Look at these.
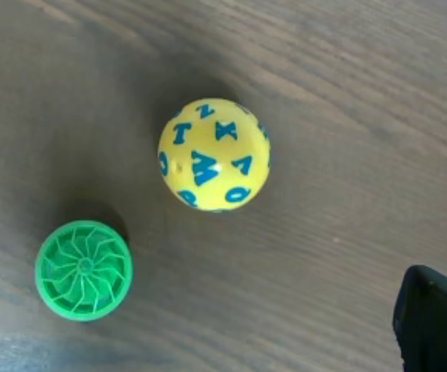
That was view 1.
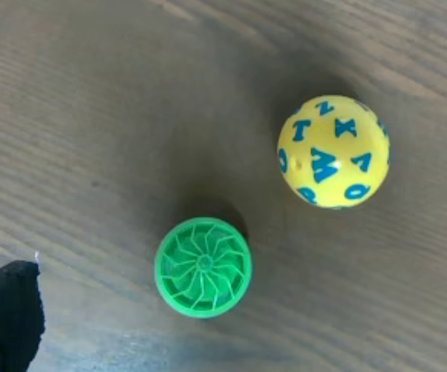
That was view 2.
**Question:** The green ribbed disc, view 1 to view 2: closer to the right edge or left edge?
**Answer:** Right edge.

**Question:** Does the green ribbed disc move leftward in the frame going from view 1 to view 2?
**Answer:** No.

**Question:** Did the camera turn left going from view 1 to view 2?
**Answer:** Yes.

